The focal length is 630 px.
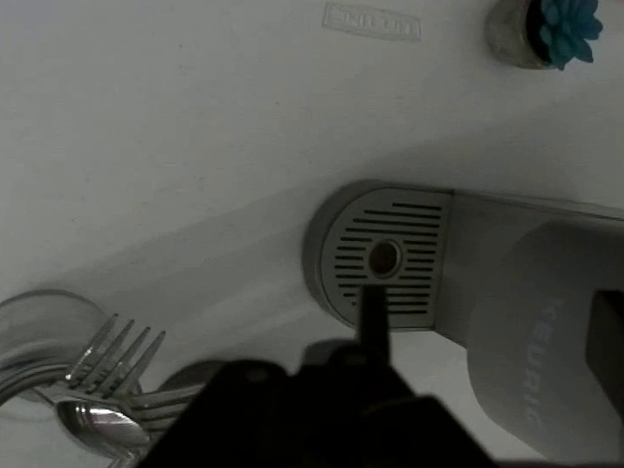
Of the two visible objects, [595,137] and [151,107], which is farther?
[595,137]

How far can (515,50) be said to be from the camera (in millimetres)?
446

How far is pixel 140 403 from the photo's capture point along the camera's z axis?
0.268 m

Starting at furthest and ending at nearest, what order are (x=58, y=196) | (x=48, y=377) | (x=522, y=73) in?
(x=522, y=73) > (x=58, y=196) > (x=48, y=377)

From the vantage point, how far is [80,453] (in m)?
0.298

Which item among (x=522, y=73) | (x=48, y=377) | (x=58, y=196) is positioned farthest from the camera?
(x=522, y=73)

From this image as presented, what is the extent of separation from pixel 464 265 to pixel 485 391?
0.150 meters

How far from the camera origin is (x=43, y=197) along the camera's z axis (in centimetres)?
38.4

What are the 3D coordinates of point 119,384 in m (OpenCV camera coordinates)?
(-0.078, 0.062, 0.266)

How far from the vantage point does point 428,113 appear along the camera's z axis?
47.2cm

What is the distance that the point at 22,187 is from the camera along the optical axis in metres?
0.379

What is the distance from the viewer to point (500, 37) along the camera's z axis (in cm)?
45.5

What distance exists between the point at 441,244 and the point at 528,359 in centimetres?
21.6

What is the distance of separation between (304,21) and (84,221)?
0.189 m

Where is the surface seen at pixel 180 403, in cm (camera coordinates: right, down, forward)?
(-5.4, 7.0, 26.7)

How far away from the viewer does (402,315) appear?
0.471 metres

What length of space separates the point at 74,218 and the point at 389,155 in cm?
21.6

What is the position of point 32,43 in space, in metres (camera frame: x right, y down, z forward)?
(-0.151, -0.104, 0.369)

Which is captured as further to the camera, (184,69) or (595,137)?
(595,137)

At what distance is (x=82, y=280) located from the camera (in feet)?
1.309

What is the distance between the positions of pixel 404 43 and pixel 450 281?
0.177 m

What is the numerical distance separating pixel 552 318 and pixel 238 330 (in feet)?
0.797

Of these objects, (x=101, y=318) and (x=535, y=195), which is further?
(x=535, y=195)
